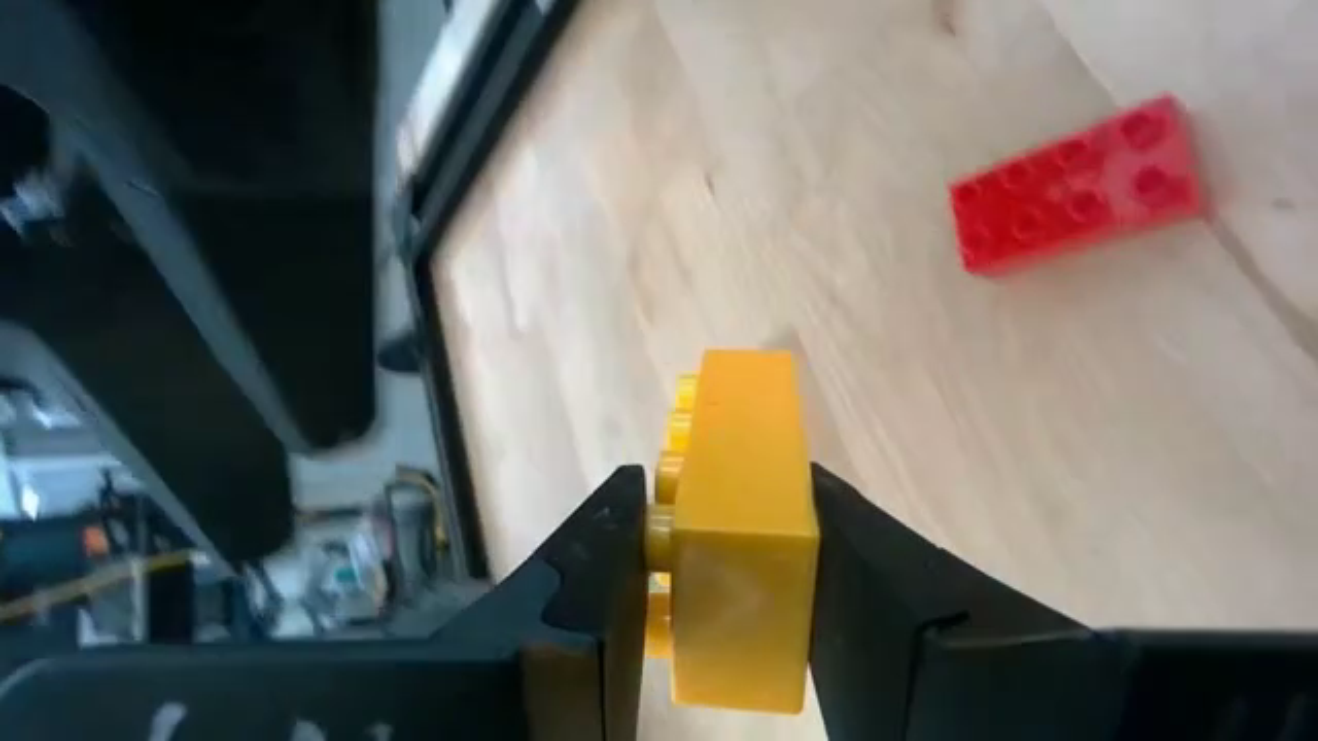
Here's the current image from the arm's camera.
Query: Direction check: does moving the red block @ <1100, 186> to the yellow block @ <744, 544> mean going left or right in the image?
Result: left
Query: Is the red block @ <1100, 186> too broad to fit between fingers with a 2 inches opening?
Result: no
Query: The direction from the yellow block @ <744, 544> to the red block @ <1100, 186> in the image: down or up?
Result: up
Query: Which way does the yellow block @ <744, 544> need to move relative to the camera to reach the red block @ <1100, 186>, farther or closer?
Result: farther
